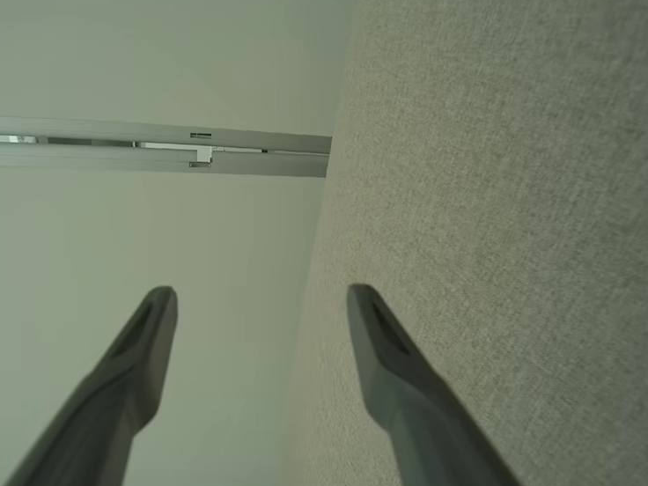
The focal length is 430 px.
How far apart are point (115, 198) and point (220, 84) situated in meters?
0.254

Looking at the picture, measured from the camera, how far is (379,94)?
0.930 feet

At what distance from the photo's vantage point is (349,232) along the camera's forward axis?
320 mm

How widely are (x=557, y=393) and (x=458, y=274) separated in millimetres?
62

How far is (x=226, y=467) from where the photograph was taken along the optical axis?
3.541 feet

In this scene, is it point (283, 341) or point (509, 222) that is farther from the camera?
point (283, 341)

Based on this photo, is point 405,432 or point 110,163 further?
point 110,163

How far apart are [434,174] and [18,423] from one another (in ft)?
3.443

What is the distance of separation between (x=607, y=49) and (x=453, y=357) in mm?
126

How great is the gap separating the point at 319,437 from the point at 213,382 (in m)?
0.609

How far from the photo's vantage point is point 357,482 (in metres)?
0.293

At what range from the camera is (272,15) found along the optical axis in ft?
2.076

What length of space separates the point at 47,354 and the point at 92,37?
60.3cm

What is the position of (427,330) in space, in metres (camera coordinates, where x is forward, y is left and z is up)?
(0.222, -0.050, -0.043)

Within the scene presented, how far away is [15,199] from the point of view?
642mm

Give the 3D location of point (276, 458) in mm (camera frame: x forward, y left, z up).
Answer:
(1098, 121, -559)

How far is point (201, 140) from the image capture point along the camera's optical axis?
68.5cm

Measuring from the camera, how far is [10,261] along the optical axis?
0.682 meters

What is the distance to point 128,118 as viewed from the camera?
2.104 ft

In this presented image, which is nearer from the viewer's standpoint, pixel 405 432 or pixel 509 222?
pixel 405 432

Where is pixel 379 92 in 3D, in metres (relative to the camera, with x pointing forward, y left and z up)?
(0.283, -0.033, 0.093)

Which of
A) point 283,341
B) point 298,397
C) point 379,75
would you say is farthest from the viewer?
point 283,341

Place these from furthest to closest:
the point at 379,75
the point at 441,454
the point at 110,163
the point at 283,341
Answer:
the point at 283,341 → the point at 110,163 → the point at 379,75 → the point at 441,454
